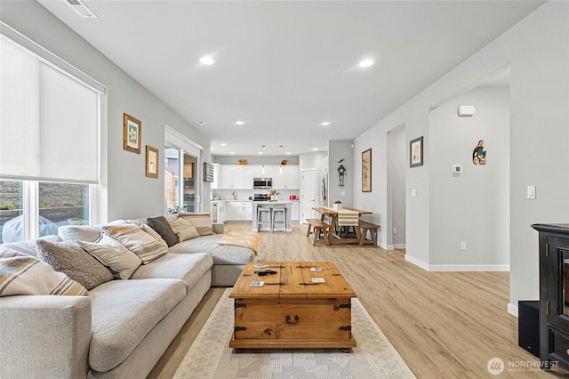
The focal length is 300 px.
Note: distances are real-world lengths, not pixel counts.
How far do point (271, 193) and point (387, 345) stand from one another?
322 inches

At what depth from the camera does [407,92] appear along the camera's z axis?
176 inches

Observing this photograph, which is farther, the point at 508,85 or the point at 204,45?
the point at 508,85

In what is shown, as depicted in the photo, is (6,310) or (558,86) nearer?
(6,310)

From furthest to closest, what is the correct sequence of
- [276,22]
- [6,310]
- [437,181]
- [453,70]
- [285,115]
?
[285,115] → [437,181] → [453,70] → [276,22] → [6,310]

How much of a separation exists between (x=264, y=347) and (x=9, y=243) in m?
1.87

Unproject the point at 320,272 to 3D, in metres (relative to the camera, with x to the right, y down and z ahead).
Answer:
(0.32, 0.74, 2.64)

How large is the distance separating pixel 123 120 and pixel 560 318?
14.2 feet

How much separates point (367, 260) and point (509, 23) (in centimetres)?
366

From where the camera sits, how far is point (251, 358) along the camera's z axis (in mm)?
2035

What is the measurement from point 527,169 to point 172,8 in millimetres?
3239

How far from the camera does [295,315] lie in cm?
212

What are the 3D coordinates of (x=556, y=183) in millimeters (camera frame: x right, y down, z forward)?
(2086, -44, 2285)

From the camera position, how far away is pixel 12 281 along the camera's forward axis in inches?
57.6

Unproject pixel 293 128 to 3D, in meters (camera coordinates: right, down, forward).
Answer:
(0.22, -1.40, 6.88)

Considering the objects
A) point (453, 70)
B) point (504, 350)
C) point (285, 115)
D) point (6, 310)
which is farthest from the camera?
point (285, 115)

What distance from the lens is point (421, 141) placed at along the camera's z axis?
4488mm

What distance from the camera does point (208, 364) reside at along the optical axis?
195 centimetres

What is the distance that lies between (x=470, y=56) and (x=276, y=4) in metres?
2.30

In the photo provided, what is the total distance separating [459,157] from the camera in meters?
4.36

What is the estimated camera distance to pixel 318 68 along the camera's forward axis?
11.6 feet

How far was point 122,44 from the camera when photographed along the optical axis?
2.96 metres

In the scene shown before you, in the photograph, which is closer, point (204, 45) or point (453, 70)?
point (204, 45)
